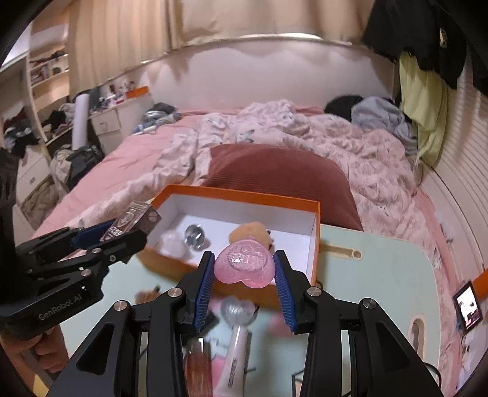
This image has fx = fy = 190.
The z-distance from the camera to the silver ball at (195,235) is 262 millimeters.
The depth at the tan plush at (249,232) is 253 millimeters.
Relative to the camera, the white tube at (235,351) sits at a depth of 145 millimeters.
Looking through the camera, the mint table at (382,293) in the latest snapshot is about 176 millimeters away.
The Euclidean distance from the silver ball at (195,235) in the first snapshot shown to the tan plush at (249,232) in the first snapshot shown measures 78 millimeters.
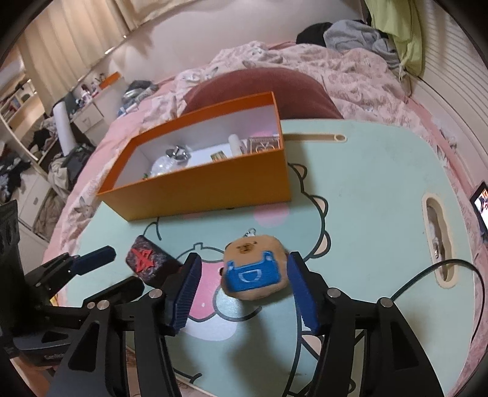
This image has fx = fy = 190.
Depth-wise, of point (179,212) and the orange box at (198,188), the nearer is the orange box at (198,188).
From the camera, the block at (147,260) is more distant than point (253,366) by 56 millimeters.
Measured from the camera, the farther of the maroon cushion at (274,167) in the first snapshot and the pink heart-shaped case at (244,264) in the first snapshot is the maroon cushion.
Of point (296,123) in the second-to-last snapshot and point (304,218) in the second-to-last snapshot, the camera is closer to point (304,218) in the second-to-last snapshot.
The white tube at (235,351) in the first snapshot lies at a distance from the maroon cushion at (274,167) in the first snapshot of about 279 millimeters.
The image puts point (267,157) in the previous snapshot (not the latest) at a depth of 335 millimeters.
